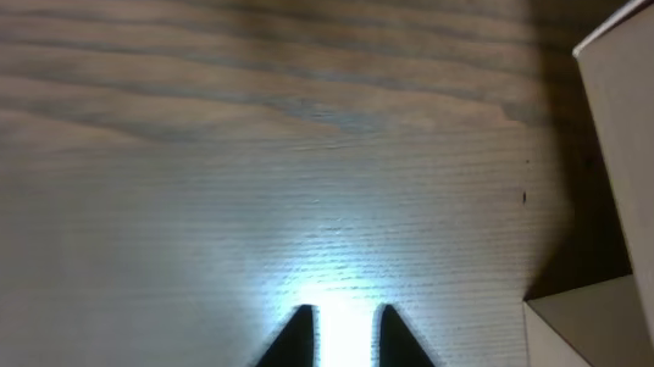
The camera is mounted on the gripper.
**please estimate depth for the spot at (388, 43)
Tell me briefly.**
Seen from the camera, the spot at (388, 43) lies at a depth of 177 mm.

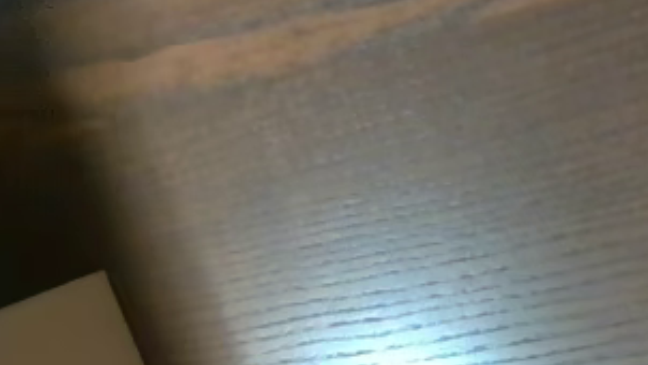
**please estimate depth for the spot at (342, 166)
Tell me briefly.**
Seen from the camera, the spot at (342, 166) lies at a depth of 244 mm.

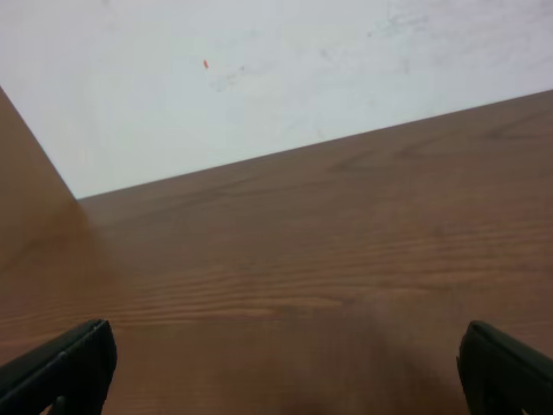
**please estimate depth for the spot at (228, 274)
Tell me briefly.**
Seen from the camera, the spot at (228, 274) lies at a depth of 404 mm.

